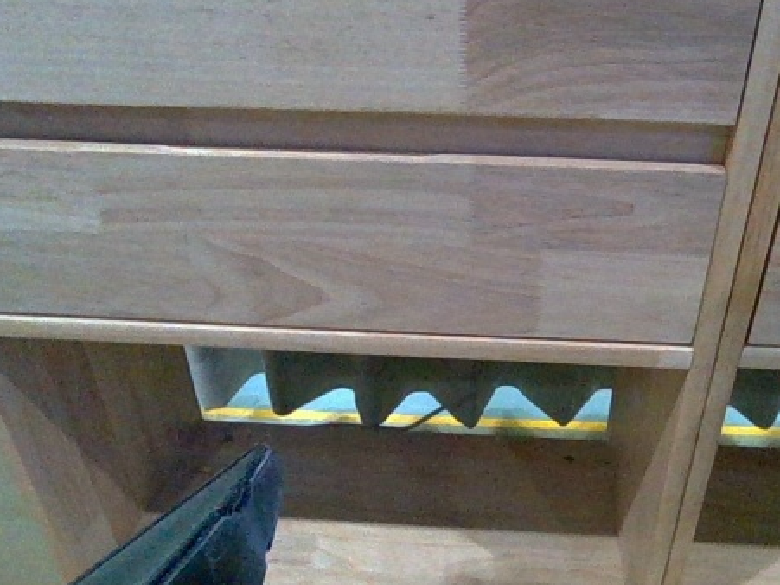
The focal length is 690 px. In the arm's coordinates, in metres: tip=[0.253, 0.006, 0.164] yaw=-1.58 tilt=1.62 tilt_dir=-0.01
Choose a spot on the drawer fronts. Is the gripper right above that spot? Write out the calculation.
Drawer fronts: at (338, 243)
Spot straight below the gripper: below the image
Offset right in the image ≈ -0.107 m
Offset up in the image ≈ 0.353 m
Image right, in the arm's axes = (cos(yaw), sin(yaw)) = (cos(-1.58), sin(-1.58)) = (-0.009, -1.000)
Image up, in the arm's axes = (-sin(yaw), cos(yaw)) = (1.000, -0.009)
Move = offset right × image right + offset up × image up = -0.107 × (-0.009, -1.000) + 0.353 × (1.000, -0.009) = (0.354, 0.104) m
Target = tip + move = (0.253, 0.006) + (0.354, 0.104) = (0.607, 0.110) m
Length of the move = √(0.354² + 0.104²) = 0.369 m
Lined up (within 0.02 m)? 0.369 ≥ 0.02, so no
